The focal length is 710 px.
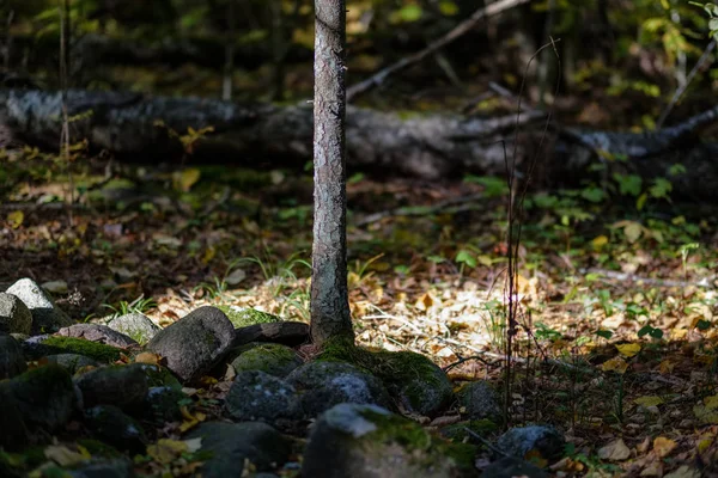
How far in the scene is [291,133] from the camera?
7.52 meters

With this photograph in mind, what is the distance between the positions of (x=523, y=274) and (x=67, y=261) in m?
3.66

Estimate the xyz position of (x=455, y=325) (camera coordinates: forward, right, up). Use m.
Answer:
(4.87, 0.66, -0.59)

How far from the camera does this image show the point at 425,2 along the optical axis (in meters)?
11.8

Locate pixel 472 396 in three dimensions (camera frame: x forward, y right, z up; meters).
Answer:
(3.56, 0.57, -0.79)

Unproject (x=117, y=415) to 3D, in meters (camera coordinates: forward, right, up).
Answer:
(2.88, -0.98, -0.72)

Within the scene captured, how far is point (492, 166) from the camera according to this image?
24.6ft

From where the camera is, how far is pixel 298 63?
456 inches

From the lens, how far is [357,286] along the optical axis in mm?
5480

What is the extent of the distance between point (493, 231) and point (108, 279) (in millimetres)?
3513

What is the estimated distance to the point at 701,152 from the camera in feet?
24.0

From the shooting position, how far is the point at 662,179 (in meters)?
6.79

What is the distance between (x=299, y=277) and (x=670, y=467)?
3332 millimetres

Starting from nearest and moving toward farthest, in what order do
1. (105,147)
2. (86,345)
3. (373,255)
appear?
(86,345) → (373,255) → (105,147)

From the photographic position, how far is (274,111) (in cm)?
761

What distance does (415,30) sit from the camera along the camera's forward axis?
11.5 metres

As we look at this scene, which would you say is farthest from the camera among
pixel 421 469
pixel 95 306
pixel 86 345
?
pixel 95 306

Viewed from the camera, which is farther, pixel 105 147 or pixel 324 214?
pixel 105 147

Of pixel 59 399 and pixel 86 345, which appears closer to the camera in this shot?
pixel 59 399

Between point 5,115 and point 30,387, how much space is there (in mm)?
5536

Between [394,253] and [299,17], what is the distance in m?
6.44

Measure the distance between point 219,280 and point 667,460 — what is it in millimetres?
3615
